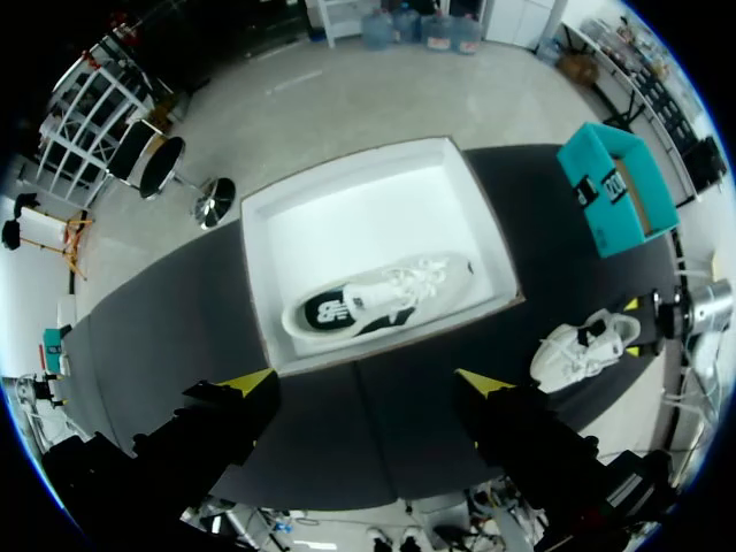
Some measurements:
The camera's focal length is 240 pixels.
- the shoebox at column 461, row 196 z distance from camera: 397 millimeters
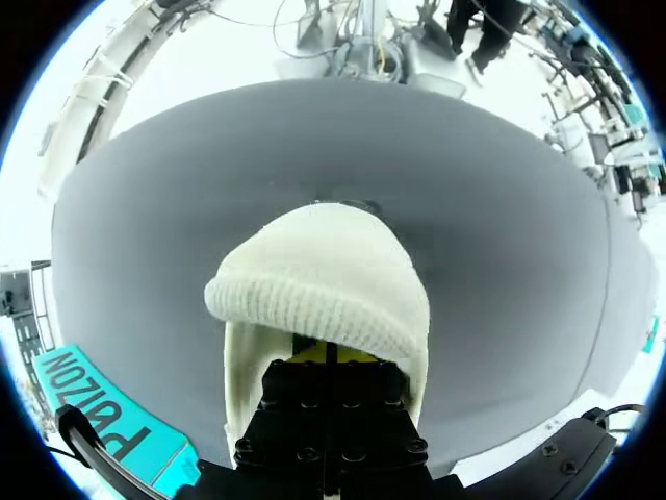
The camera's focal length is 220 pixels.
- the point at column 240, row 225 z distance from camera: 152 millimeters
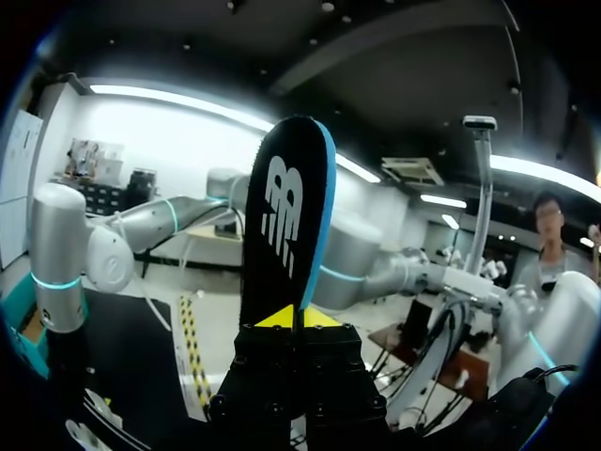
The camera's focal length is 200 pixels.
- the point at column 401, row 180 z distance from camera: 3805 millimeters
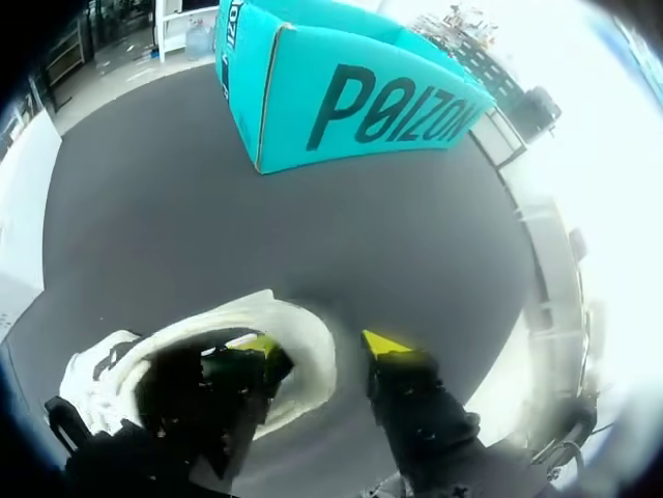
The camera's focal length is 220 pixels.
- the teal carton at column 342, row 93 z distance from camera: 150 millimeters
